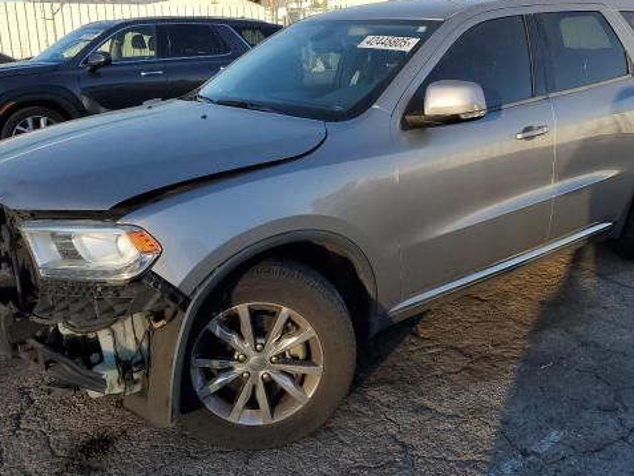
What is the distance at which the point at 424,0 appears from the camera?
3.87m

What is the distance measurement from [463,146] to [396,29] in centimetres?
77

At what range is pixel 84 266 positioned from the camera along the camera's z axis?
2392 millimetres

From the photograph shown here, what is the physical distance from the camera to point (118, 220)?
93.0 inches

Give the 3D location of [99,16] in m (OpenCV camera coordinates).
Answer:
(-7.20, -7.33, 22.05)

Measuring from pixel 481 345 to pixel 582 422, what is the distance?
0.82 m

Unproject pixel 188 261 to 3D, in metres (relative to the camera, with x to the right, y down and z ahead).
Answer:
(-0.46, 0.08, 2.39)

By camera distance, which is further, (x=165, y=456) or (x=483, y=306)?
(x=483, y=306)

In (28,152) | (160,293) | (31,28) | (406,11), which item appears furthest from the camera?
(31,28)

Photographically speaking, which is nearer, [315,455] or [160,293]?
[160,293]

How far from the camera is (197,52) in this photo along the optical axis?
29.4 ft

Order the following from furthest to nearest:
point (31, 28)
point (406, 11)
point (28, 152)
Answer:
point (31, 28)
point (406, 11)
point (28, 152)

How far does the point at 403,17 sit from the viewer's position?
355 cm

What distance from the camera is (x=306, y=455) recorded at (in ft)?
9.27

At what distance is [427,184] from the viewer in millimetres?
3051

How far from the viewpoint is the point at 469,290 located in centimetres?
346

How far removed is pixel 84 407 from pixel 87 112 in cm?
586

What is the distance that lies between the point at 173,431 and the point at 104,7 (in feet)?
71.0

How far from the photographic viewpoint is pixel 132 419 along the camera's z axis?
313cm

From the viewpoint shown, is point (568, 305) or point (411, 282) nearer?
point (411, 282)

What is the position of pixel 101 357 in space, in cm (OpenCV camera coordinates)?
(-80, 44, 252)

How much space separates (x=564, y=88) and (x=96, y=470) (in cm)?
310

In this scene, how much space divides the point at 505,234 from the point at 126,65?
255 inches
